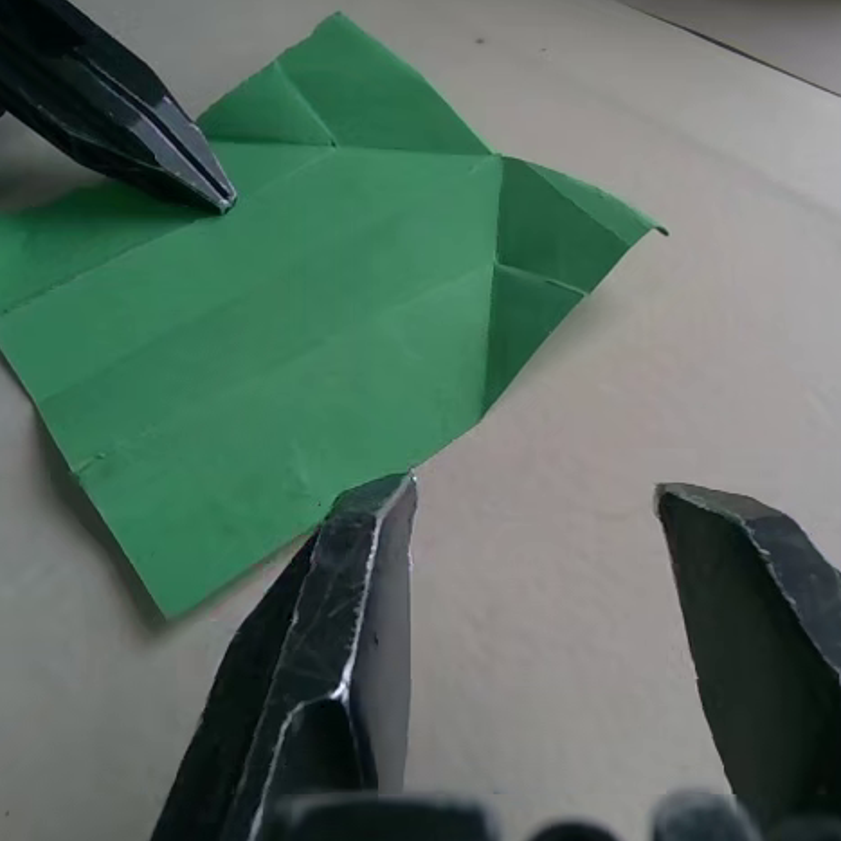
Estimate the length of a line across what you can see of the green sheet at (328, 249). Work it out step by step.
Actual size ~ 14.0 cm
Edge pixels: (48, 428), (489, 147)
Apparent size = sqrt((489 - 48)**2 + (428 - 147)**2) = 523 px
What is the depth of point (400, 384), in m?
0.17
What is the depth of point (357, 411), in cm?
16.3
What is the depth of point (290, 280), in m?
0.19
